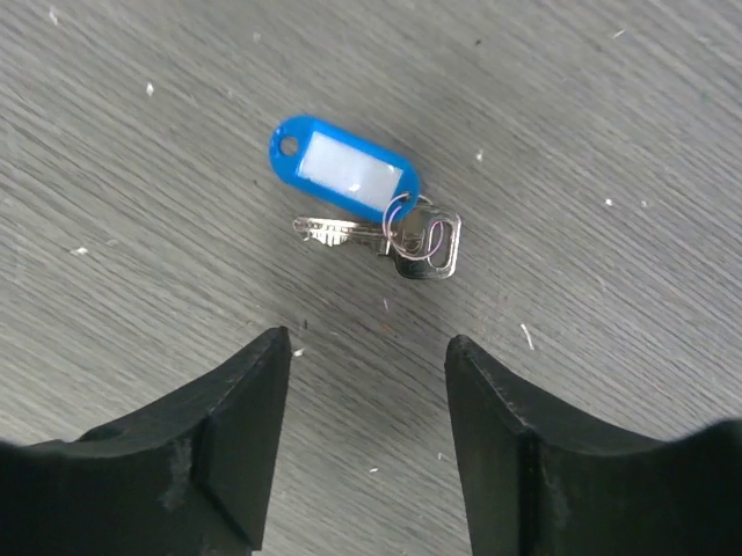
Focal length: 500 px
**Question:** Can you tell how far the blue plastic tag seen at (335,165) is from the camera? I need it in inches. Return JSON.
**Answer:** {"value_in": 6.0}

